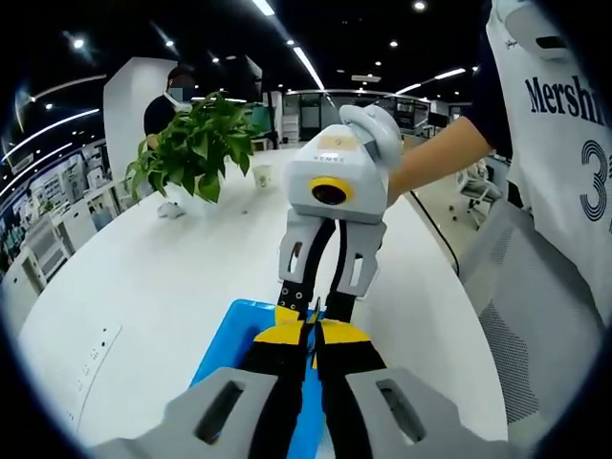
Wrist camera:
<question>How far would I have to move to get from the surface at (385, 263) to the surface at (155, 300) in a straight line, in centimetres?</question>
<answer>Close to 42.8 cm.</answer>
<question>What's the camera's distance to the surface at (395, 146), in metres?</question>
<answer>0.117 m.</answer>
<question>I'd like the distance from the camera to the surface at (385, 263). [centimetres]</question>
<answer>34.9 cm, roughly.</answer>
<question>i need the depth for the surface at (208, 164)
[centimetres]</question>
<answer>Close to 42.7 cm.</answer>
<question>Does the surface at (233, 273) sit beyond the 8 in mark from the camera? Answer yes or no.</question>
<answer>yes</answer>
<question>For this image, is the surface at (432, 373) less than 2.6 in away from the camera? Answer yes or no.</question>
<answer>no</answer>
